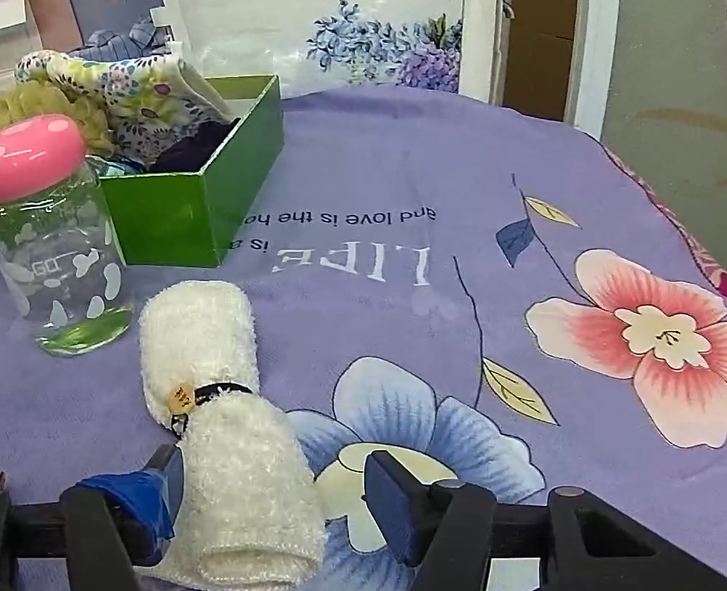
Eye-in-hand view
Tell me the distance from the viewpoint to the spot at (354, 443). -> The depth is 22.2 centimeters.
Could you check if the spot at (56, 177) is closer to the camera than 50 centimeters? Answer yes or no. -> yes
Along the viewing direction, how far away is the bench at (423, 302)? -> That's 31.3 centimeters.
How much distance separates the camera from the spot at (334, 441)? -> Around 22.2 centimeters.
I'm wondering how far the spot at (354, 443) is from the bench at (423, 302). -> approx 11.4 centimeters
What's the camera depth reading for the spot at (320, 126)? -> The spot at (320, 126) sits about 50.8 centimeters away.
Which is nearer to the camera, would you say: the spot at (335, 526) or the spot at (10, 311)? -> The spot at (335, 526), by the look of it.
